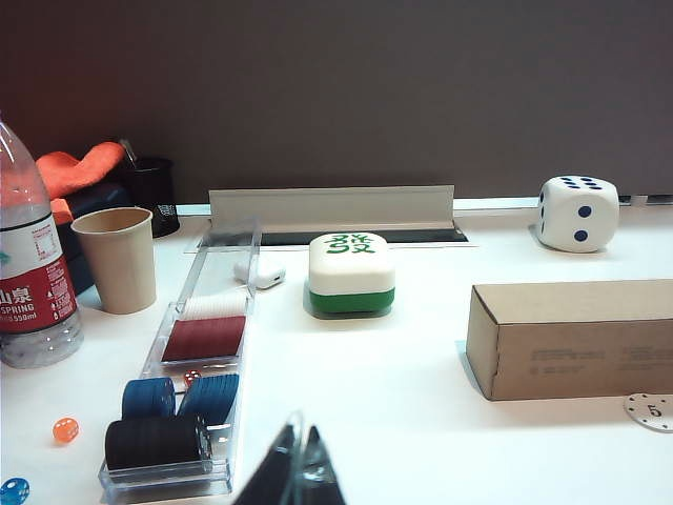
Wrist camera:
<question>Give the depth of the point at (69, 417) relative to the camera. I need it in cm. Format: JSON</question>
<answer>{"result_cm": 35}</answer>
<question>Which has the lower depth value, the point at (137, 478) or the point at (575, 375)? Format: JSON</question>
<answer>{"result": "point at (137, 478)"}</answer>
<question>Roughly how far is the point at (575, 375) from the point at (69, 417) in the actual scene? I need it in cm. Format: JSON</question>
<answer>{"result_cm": 37}</answer>
<question>what is distance of the point at (493, 453) to the camera
I need it in cm. Format: JSON</question>
<answer>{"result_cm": 31}</answer>
<question>Hey, which is nearer the camera, the point at (32, 29) or the point at (551, 348)? Format: JSON</question>
<answer>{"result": "point at (551, 348)"}</answer>
<question>Not the pixel distance, the real one: how far is the point at (137, 478) from the point at (474, 91)? I need it in cm. Format: JSON</question>
<answer>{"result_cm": 63}</answer>
<question>Let me know the depth of the point at (474, 91). I need it in cm. Format: JSON</question>
<answer>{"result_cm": 69}</answer>
